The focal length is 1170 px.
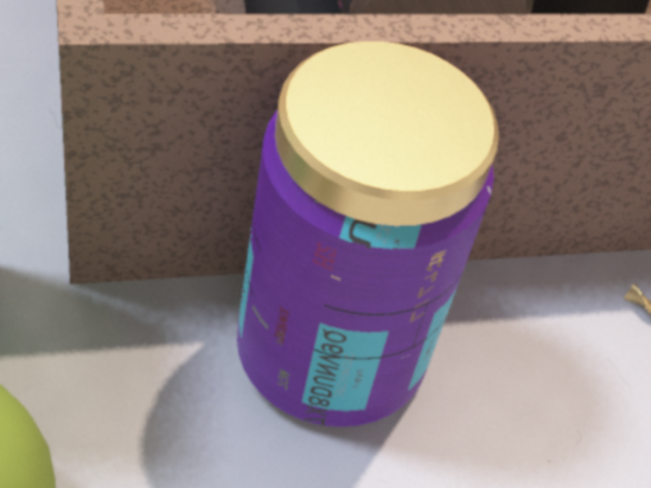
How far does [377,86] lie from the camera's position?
1.156 feet

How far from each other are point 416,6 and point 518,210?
0.298ft

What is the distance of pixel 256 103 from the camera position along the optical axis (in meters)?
0.389

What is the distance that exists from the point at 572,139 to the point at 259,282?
13.4 cm

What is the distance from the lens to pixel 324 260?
349 millimetres

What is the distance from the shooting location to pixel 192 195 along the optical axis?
1.376ft

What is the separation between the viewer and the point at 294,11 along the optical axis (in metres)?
0.484

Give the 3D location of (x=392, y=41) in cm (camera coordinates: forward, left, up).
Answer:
(37.8, -2.2, 6.6)

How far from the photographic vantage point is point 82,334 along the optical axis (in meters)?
0.434

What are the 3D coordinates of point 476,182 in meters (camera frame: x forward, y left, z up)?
(0.338, -0.044, 0.018)

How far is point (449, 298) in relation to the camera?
0.385m

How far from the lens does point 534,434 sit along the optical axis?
1.417ft
